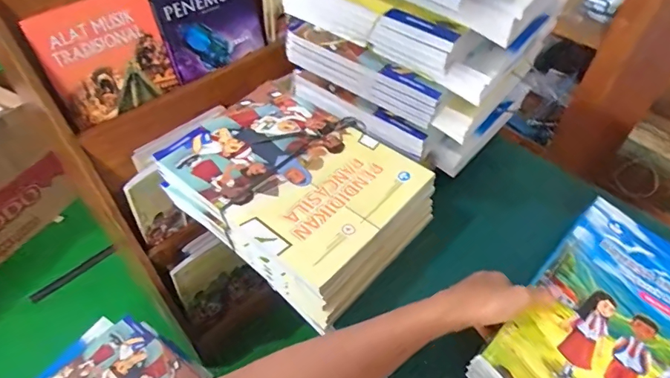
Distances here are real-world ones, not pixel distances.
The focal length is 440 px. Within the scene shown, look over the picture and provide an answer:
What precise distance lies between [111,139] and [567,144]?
92.3cm

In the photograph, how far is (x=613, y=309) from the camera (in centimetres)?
45.9

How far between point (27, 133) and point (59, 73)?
2.182 ft

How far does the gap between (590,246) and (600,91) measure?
0.517 m

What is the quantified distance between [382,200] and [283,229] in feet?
0.394

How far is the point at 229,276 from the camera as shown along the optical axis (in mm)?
1103

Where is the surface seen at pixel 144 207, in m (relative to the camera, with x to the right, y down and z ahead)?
(-0.363, 0.035, 0.837)

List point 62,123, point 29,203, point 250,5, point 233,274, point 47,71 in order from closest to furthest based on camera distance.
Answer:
point 47,71 < point 62,123 < point 250,5 < point 233,274 < point 29,203

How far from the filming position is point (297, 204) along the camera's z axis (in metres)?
0.502

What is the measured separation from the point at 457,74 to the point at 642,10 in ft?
1.875

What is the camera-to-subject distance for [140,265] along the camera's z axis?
1351 millimetres

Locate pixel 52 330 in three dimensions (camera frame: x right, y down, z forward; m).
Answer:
(-0.810, 0.405, 1.257)

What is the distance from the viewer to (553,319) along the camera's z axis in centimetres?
44.0

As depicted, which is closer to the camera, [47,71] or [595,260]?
[595,260]

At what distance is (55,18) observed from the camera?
0.705 m

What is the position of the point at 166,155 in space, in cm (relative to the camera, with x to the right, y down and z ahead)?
(-21.9, -4.4, 56.9)

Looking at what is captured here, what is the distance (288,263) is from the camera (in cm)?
45.9

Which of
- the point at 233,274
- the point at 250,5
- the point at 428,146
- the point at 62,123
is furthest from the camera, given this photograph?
the point at 233,274

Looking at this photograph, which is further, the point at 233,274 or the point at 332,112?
the point at 233,274

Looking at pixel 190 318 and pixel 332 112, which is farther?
pixel 190 318

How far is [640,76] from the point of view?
0.810 meters

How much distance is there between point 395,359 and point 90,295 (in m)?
1.238

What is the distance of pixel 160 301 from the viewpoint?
4.517 ft
